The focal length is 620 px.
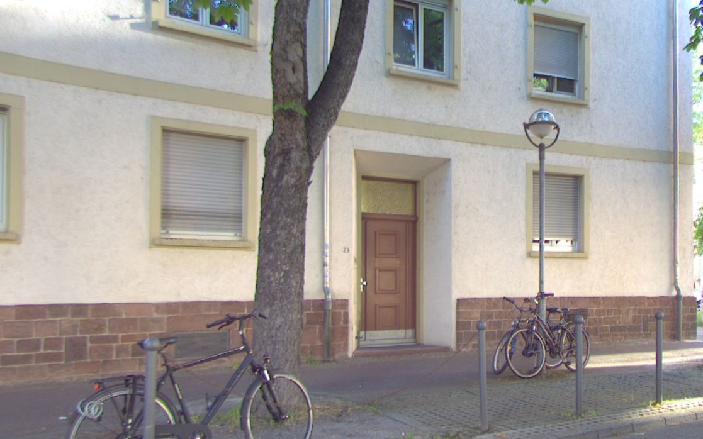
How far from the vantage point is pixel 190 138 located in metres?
9.83

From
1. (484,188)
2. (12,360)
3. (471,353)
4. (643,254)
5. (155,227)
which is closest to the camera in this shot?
(12,360)

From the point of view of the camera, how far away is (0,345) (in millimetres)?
8307

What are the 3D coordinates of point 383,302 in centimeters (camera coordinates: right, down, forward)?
(61, 148, 1152)

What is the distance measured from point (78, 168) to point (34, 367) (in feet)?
8.30

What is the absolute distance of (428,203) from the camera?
11.7m

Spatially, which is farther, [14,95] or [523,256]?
[523,256]

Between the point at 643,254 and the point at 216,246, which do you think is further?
the point at 643,254

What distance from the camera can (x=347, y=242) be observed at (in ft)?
34.7

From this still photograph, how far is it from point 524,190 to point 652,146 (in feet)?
10.8

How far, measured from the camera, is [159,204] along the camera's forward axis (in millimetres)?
9427

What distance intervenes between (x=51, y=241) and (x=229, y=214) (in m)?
2.36

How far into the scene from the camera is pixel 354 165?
35.5 ft

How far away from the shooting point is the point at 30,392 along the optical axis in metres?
7.81

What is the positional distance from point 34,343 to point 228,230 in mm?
2901

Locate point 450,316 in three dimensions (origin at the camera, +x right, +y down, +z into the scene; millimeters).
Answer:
(1826, 1699, 11198)

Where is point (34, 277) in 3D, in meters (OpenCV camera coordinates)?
(-3.97, 0.73, 8.61)

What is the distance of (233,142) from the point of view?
10.1 m

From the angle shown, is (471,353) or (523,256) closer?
(471,353)

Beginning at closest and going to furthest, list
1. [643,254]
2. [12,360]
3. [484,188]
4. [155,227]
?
1. [12,360]
2. [155,227]
3. [484,188]
4. [643,254]

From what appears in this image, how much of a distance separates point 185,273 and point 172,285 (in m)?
0.25

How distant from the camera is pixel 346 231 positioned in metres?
10.6

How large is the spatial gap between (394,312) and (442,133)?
3.31 metres
